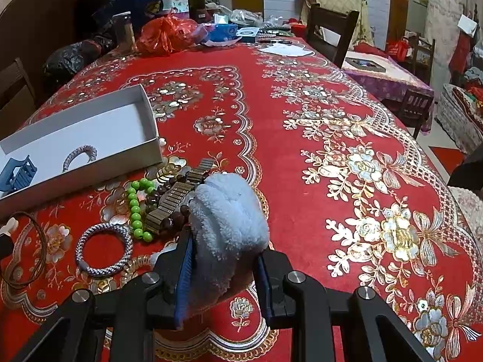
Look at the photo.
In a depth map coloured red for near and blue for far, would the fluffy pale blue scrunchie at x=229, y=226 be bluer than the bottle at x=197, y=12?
no

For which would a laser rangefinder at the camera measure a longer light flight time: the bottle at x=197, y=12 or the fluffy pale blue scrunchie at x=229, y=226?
the bottle

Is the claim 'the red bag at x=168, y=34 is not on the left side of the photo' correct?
no

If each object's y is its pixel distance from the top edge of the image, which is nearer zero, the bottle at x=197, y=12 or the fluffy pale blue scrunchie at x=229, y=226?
the bottle

